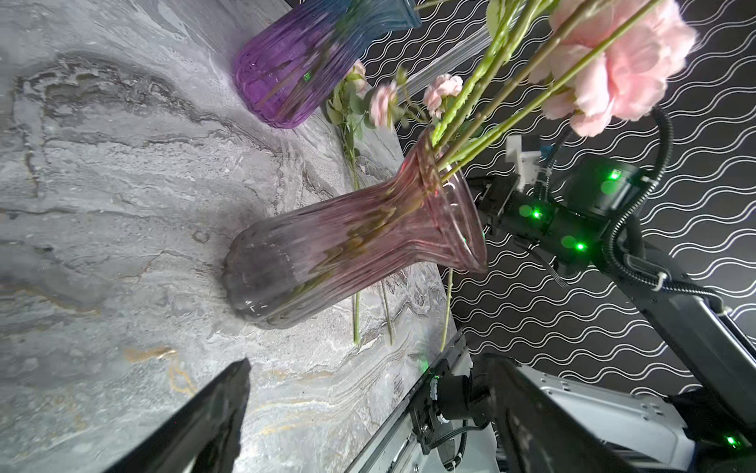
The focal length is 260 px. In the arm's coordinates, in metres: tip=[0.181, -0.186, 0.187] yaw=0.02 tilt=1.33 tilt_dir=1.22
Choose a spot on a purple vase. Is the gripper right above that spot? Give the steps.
Purple vase: at (311, 255)
Spot straight below the gripper: (156, 406)
Gap right in the picture ~ 0.026 m
Gap up in the picture ~ 0.088 m
Picture right, in the arm's axes = (cos(yaw), sin(yaw)) = (cos(0.02), sin(0.02)) = (1.000, 0.020)
Picture up, in the arm's axes = (-sin(yaw), cos(yaw)) = (-0.020, 1.000)
Move = gap right * picture right + gap up * picture up = 0.026 * (1.000, 0.020) + 0.088 * (-0.020, 1.000) = (0.024, 0.089) m
Target = tip + move = (0.181, -0.186) + (0.024, 0.089) = (0.205, -0.097) m
Length of the move = sqrt(0.024**2 + 0.089**2) = 0.092 m
Lined up (within 0.02 m)? 0.092 >= 0.02, so no
